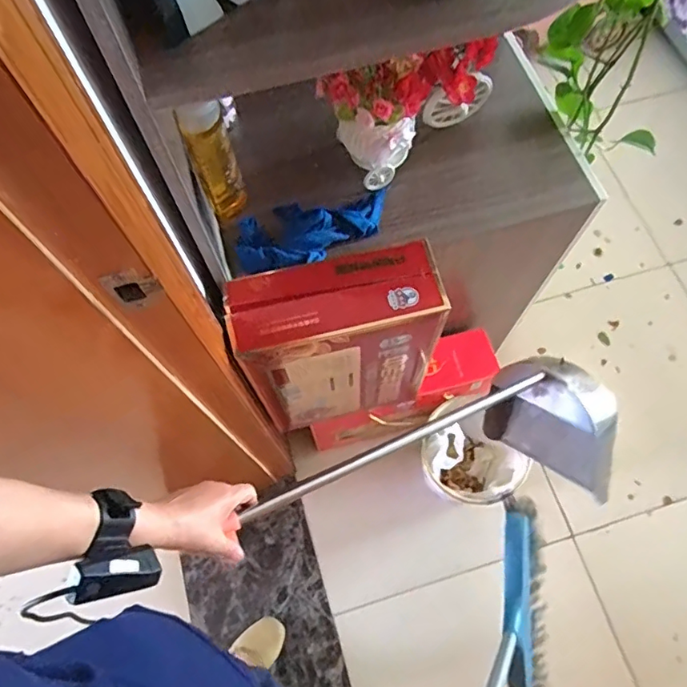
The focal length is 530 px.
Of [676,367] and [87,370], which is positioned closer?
[87,370]

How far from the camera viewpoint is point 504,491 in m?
1.08

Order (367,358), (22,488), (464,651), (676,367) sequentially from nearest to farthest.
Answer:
(22,488)
(367,358)
(464,651)
(676,367)

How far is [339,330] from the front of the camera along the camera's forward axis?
2.261 feet

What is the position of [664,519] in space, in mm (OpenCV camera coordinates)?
(772, 422, 1284)

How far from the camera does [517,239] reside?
855 mm

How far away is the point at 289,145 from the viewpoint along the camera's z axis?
2.699 ft

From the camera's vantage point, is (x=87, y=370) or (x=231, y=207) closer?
(x=87, y=370)

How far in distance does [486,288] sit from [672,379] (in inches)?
30.04

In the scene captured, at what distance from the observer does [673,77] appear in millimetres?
1830

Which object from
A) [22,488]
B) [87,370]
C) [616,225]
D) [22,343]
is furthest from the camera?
[616,225]

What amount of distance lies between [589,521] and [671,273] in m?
0.78

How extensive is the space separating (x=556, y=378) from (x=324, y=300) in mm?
427

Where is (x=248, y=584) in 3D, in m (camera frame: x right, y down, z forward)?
(-0.220, 0.560, 1.240)

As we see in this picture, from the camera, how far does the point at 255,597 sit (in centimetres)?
123.3

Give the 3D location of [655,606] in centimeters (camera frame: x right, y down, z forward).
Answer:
(71.1, 60.0, 121.9)

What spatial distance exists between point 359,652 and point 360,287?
0.94 m

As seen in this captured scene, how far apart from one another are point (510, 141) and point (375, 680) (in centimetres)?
115.7

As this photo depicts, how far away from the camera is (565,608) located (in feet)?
4.06

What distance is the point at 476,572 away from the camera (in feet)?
4.07

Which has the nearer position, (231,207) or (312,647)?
(231,207)

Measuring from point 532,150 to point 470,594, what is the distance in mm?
964

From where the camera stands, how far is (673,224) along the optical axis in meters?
1.60
